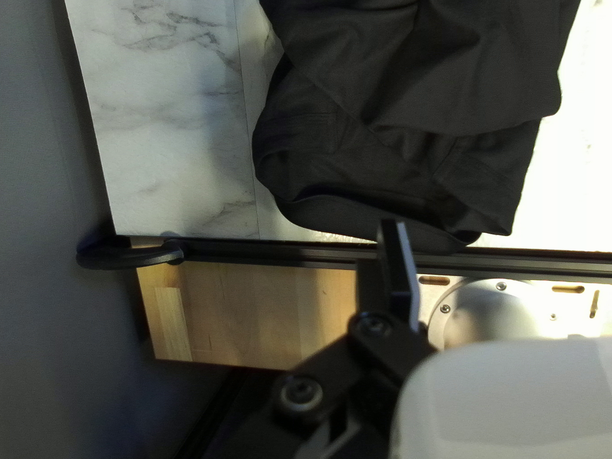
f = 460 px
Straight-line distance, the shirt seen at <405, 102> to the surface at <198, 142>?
20.1 cm
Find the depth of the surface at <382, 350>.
9.4 cm
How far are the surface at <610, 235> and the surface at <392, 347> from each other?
36.5 cm
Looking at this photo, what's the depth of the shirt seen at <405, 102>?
33.3 cm
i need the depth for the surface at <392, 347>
9.4 cm
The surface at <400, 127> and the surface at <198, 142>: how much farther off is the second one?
8.7 cm
